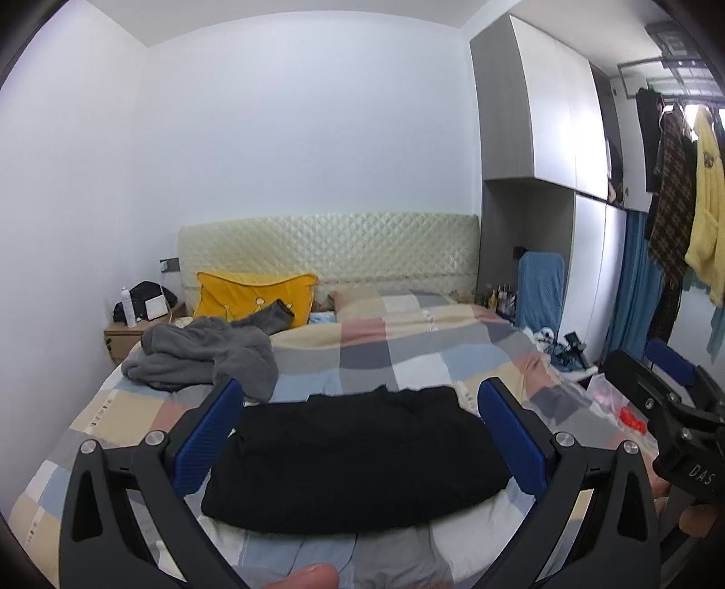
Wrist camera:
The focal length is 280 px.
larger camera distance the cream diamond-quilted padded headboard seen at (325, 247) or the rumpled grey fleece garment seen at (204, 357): the cream diamond-quilted padded headboard
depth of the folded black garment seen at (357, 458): 0.4 metres
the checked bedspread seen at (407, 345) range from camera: 1.0 metres
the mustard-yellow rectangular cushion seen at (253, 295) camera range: 1.3 metres
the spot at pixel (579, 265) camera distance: 1.2 metres
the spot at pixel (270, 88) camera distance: 1.2 metres
